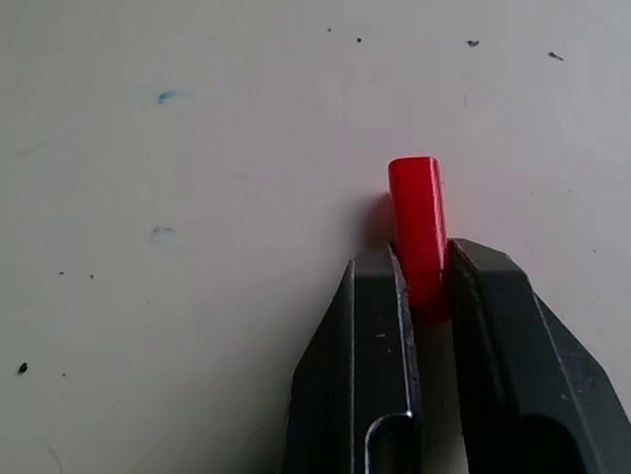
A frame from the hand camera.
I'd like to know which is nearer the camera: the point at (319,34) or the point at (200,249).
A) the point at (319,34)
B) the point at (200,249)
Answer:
B
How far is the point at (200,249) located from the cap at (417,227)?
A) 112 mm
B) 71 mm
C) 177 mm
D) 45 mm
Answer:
D
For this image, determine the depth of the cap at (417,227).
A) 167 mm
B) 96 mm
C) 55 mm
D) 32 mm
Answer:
B
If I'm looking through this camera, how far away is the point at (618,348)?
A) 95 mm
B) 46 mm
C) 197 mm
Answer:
A
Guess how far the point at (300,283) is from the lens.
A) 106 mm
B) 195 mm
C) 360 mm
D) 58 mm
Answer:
A
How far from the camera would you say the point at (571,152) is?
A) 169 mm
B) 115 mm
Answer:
B
